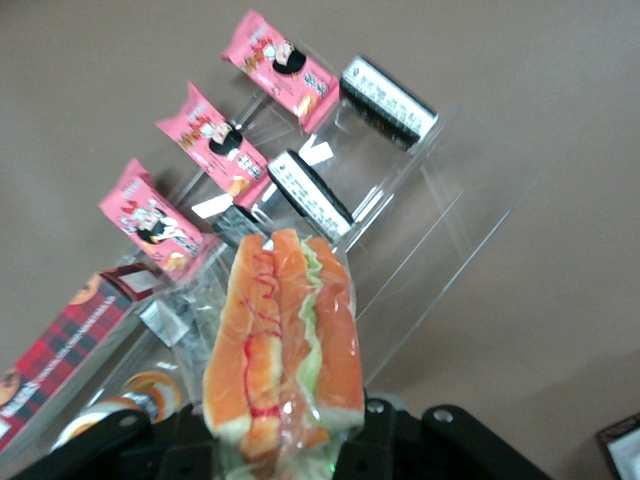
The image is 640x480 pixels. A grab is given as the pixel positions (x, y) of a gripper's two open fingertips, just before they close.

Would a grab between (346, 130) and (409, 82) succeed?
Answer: Yes

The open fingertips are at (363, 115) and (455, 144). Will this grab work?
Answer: No

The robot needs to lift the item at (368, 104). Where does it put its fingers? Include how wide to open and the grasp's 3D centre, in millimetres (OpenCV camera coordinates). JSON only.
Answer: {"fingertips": [[341, 136], [435, 92]], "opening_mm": 82, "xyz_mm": [51, -100, 305]}

